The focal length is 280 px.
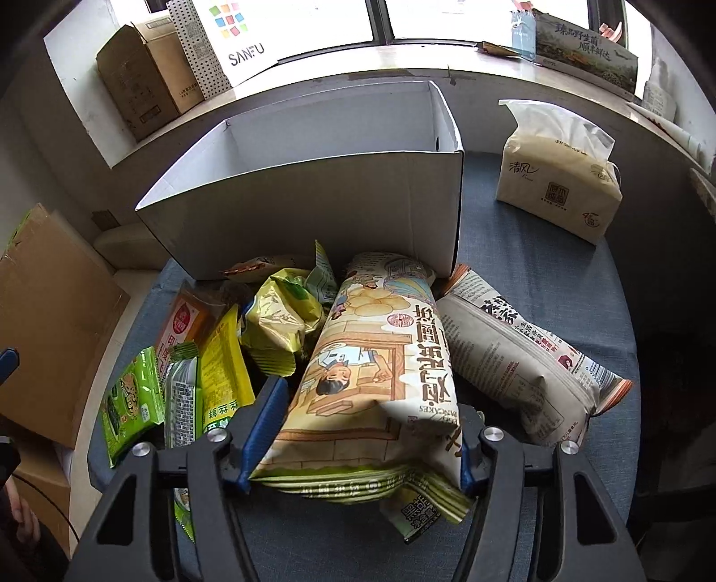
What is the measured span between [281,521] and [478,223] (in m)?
0.319

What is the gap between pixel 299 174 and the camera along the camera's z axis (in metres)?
0.158

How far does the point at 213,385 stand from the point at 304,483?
4.80 inches

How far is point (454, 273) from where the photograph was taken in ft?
0.725

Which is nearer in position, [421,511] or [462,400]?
[421,511]

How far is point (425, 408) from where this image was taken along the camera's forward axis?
0.076 metres

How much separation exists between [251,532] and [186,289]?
22.3 centimetres

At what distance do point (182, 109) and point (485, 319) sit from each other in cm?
84.8

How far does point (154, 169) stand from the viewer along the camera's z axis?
1.637 feet

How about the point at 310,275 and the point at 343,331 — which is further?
the point at 310,275

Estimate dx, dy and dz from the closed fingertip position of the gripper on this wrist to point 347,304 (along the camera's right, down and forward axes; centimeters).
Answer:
(-0.4, -3.9, 0.7)

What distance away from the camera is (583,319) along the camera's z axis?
0.178m

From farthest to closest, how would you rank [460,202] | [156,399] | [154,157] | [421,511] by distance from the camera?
[154,157] → [156,399] → [460,202] → [421,511]

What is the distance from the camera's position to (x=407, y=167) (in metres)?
0.143

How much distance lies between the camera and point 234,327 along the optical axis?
17.6 centimetres

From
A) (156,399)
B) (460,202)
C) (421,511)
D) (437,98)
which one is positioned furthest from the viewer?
(437,98)

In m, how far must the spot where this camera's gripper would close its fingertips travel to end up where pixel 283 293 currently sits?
0.069

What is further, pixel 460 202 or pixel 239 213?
pixel 239 213

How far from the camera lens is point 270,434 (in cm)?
8.7

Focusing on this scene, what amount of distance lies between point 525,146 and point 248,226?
10.75 inches

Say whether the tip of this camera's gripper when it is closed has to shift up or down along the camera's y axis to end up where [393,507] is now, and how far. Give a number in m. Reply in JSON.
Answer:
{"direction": "down", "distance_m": 0.044}

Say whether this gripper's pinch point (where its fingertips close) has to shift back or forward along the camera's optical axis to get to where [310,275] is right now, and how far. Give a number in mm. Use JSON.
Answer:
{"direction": "forward", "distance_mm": 33}

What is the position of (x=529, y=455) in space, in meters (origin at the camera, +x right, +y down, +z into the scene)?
(0.056, 0.046, 0.065)

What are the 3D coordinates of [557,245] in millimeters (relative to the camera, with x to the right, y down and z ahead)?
(211, -66, 221)

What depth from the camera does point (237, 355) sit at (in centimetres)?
16.1

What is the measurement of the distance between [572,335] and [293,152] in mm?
392

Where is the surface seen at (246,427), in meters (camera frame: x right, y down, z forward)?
(-0.035, 0.039, 0.080)
